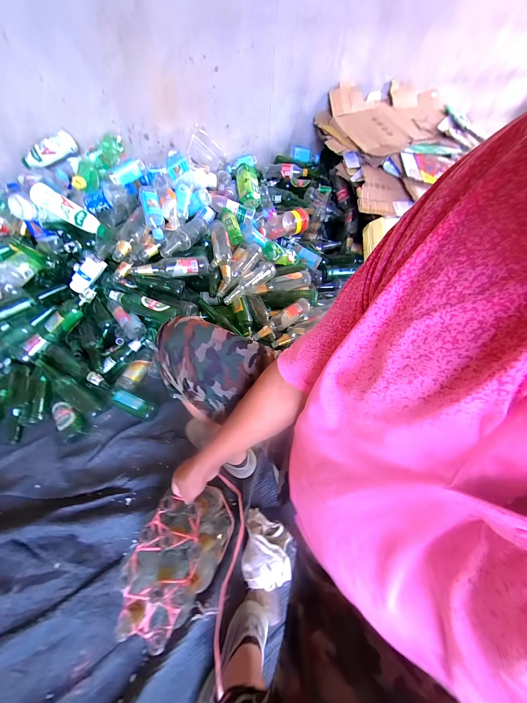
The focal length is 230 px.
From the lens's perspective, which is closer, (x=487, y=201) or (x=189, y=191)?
(x=487, y=201)

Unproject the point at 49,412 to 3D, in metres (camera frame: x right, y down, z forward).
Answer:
(-0.725, 0.208, 0.766)

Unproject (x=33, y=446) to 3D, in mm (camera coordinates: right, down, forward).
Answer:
(-738, 306, 726)

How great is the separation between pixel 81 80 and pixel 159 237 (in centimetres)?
62.1

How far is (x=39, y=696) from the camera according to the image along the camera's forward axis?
1.640 feet

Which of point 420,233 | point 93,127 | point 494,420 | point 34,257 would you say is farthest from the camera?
point 93,127

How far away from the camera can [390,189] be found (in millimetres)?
1013

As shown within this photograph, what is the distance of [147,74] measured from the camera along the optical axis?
2.831 ft

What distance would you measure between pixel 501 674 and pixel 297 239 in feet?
3.890

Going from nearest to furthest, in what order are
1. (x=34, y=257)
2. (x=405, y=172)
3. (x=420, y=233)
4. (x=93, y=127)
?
(x=420, y=233) < (x=34, y=257) < (x=93, y=127) < (x=405, y=172)

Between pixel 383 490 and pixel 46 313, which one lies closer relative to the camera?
pixel 383 490

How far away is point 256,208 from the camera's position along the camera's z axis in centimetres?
103.2

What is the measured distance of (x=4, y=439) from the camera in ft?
2.405

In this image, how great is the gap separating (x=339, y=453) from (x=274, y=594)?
676 millimetres

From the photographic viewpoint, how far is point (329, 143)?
3.566 feet

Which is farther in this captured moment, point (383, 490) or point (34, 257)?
point (34, 257)

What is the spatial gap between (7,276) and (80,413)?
478 millimetres

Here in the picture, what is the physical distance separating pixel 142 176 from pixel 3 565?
4.163ft

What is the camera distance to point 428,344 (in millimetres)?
165

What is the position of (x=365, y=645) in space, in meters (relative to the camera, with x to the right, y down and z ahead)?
(0.123, 0.356, 0.274)

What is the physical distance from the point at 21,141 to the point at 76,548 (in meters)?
1.333

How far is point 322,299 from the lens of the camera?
1.033 metres

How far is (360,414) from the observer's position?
0.210 meters
